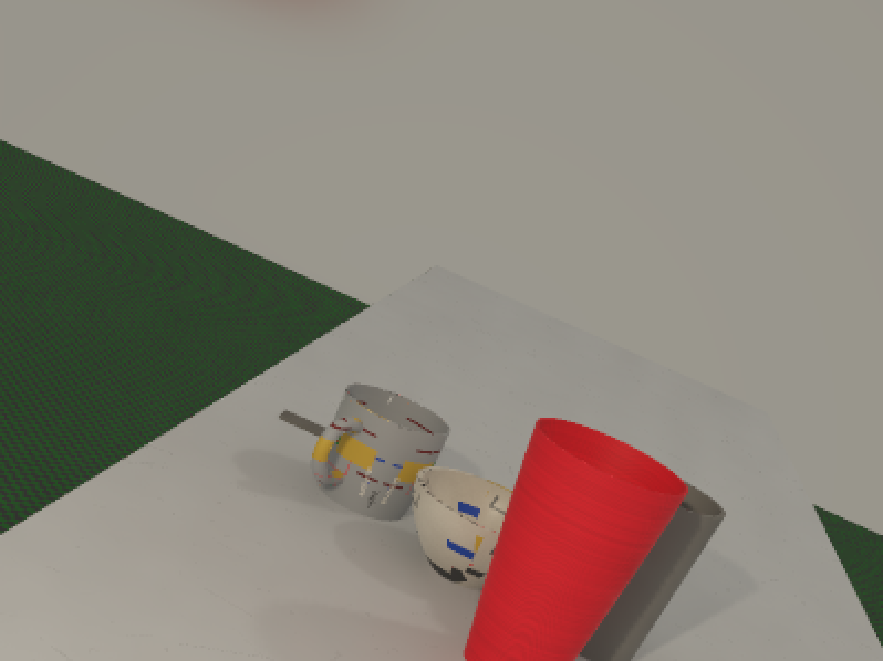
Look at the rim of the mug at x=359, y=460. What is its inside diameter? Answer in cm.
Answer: 7.3
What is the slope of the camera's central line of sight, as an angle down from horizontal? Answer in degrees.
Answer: 11
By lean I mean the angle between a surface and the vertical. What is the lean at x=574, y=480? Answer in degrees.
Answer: 5
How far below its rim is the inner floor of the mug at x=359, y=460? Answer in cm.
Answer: 6.5
